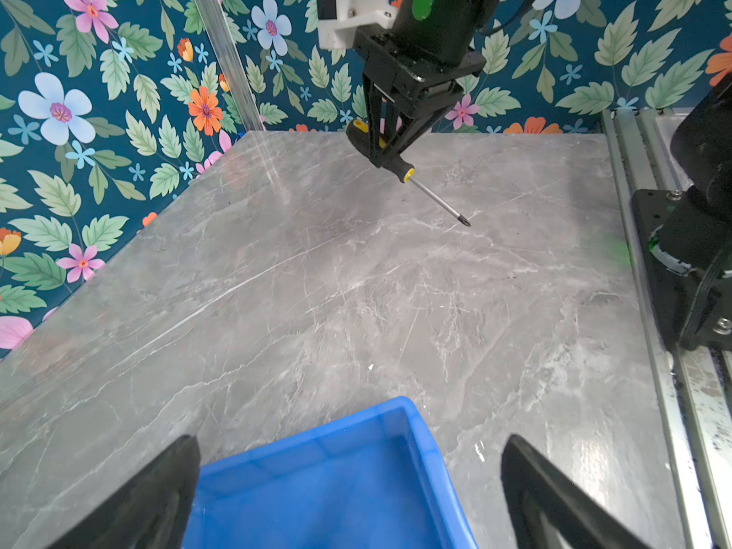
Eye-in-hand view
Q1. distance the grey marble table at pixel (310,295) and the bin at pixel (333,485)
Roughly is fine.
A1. 20 centimetres.

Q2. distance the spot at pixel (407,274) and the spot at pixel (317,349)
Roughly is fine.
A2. 14 centimetres.

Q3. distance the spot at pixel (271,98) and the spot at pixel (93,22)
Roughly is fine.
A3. 31 centimetres.

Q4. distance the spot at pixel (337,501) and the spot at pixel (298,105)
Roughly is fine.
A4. 69 centimetres.

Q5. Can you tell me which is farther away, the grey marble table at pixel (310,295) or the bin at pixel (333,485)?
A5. The grey marble table.

